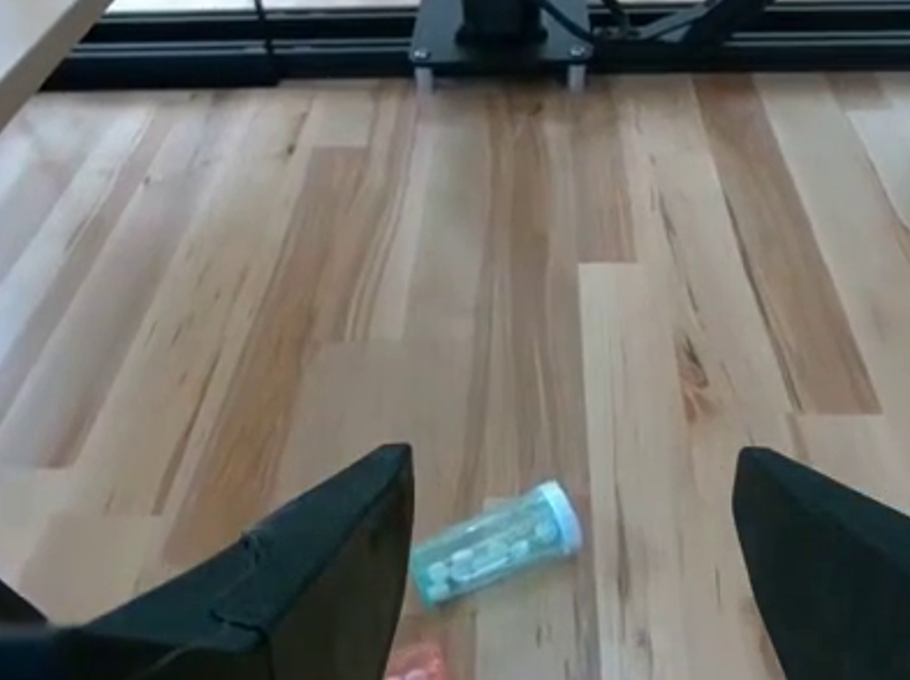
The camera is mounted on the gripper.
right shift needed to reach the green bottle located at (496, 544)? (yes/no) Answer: no
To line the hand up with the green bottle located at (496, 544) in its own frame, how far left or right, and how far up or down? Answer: left by 0.020 m; down by 0.104 m
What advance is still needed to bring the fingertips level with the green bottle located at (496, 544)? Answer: ~0.138 m
